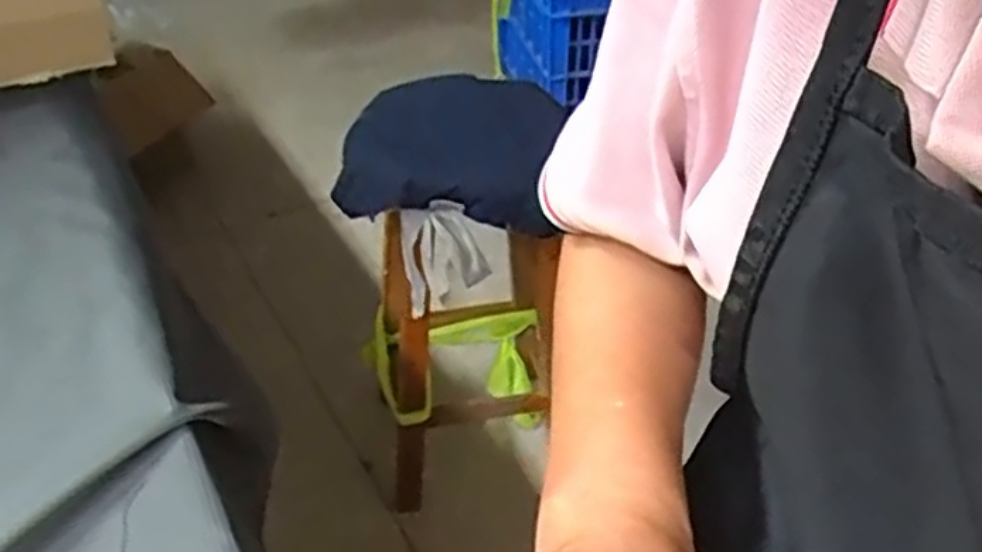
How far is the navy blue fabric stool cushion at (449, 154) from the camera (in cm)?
107.6
